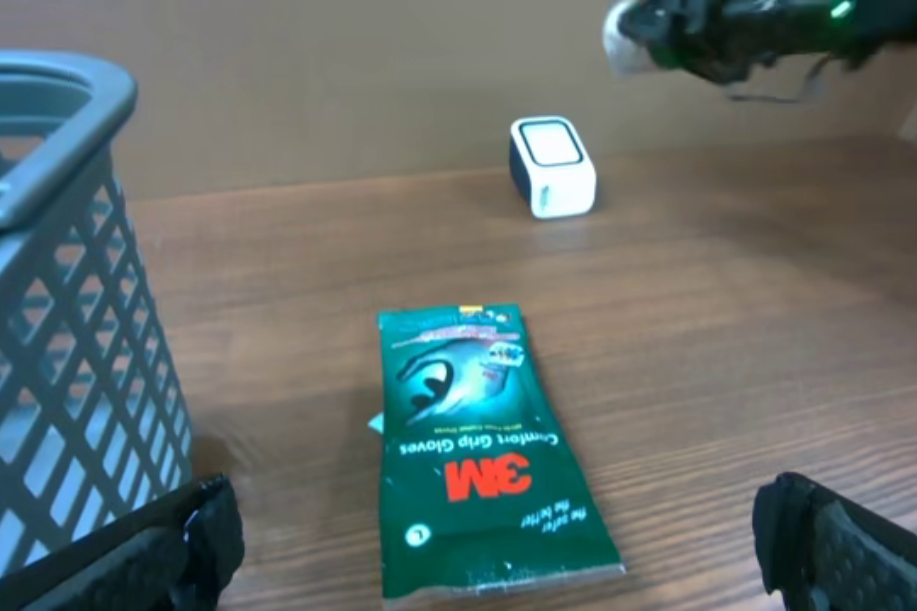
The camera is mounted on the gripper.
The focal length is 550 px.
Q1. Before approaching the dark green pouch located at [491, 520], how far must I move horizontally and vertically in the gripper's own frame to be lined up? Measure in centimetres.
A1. left by 1.0 centimetres and down by 19.4 centimetres

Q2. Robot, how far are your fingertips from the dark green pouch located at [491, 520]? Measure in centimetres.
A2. ~26.2 centimetres

